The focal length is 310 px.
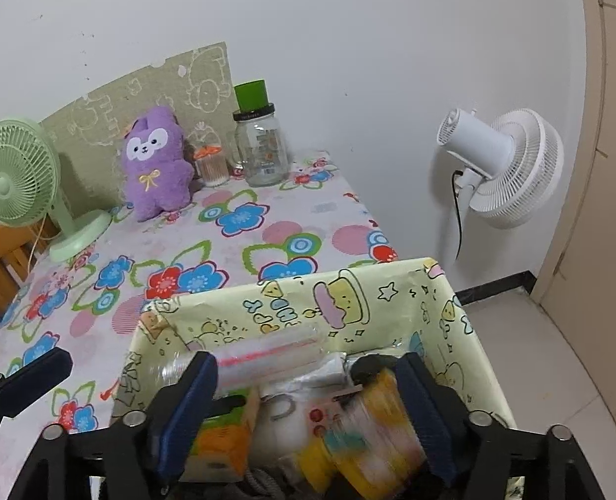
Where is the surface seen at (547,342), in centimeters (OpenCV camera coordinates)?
(98.1, 35.0, 91.3)

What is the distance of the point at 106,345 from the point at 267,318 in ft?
0.788

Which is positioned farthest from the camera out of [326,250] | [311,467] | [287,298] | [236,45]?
[236,45]

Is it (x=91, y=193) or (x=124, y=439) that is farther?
(x=91, y=193)

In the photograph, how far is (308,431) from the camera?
0.163 m

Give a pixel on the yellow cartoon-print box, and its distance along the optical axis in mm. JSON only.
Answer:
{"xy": [289, 300], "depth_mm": 187}

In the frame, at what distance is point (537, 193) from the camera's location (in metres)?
0.447

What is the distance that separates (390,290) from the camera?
7.37 inches

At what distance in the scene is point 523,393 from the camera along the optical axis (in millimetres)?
792

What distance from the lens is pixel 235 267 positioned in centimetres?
36.4

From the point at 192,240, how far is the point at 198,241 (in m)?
0.013

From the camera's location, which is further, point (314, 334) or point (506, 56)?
point (506, 56)

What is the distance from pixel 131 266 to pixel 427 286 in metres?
0.410

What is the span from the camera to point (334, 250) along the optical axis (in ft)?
1.190

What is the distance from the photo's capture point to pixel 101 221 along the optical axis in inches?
21.26

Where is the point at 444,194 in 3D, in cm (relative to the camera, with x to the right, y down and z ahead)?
(38.0, -16.2, 78.5)

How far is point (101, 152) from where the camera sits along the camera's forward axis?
552 millimetres

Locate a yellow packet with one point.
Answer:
[368, 439]

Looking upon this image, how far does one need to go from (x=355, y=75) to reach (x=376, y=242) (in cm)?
42.2
